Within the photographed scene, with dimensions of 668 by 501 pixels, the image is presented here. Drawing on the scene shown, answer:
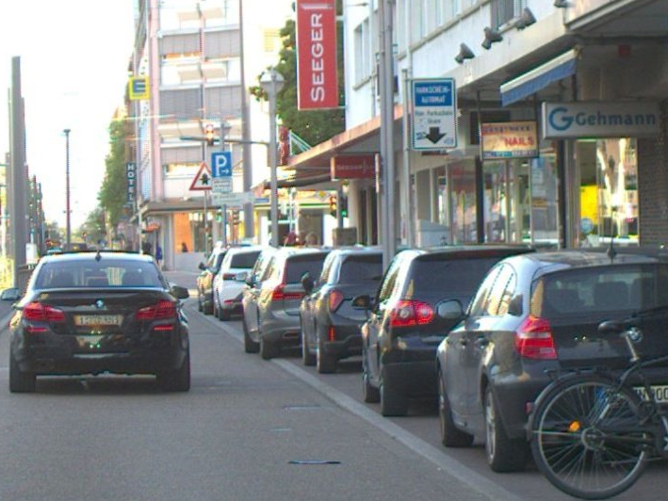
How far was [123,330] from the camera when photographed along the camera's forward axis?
32.1 m

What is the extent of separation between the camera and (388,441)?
25.9m

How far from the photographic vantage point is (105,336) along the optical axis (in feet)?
106

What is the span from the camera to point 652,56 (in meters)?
32.9

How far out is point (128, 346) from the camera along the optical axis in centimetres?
3227

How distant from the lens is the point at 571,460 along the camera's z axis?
18.7 m

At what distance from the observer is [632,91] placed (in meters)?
36.9

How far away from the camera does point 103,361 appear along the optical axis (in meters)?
32.3
